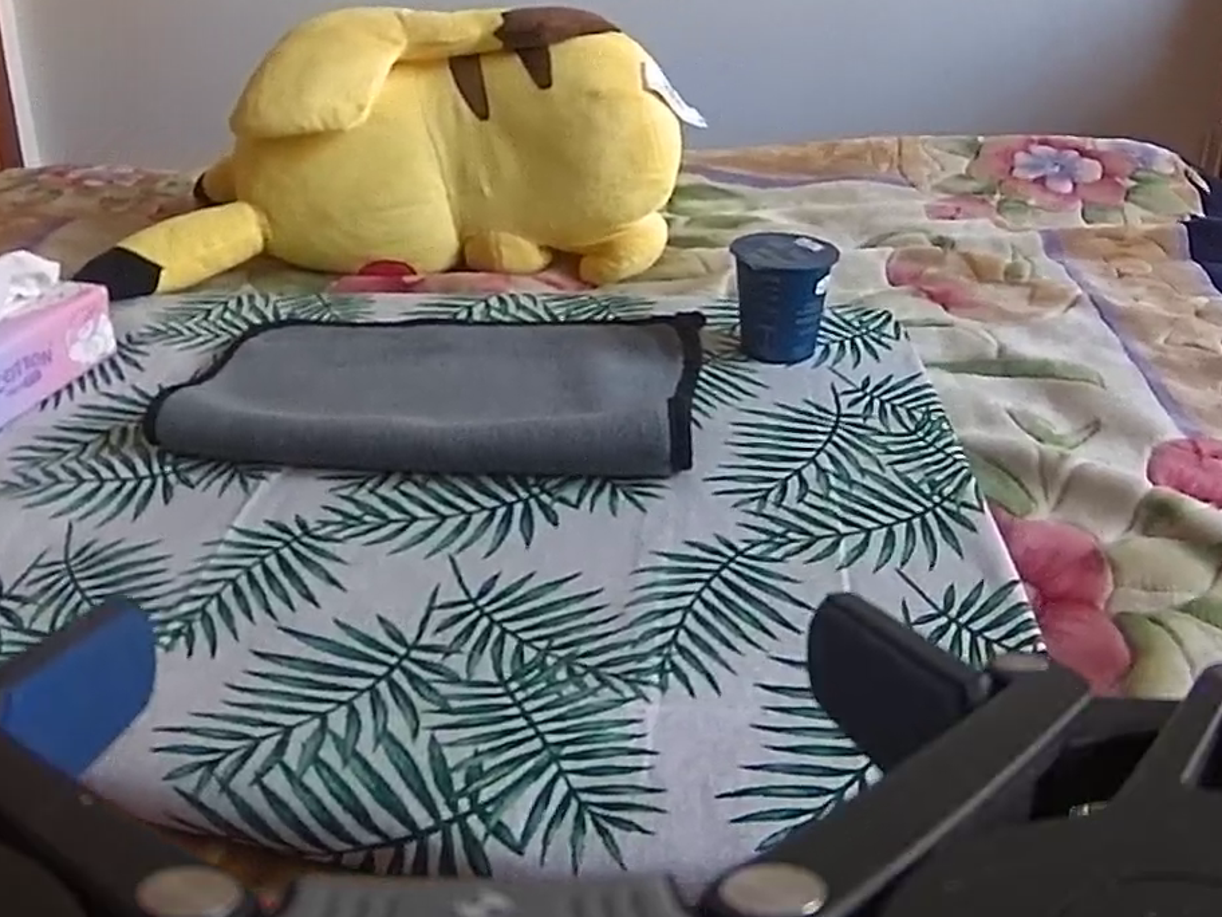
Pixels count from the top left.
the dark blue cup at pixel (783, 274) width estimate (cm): 5
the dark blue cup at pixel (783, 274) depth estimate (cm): 54
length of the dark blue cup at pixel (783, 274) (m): 0.08
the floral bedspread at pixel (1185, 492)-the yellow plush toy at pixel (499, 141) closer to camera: floral bedspread
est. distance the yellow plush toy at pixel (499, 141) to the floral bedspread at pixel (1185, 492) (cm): 54
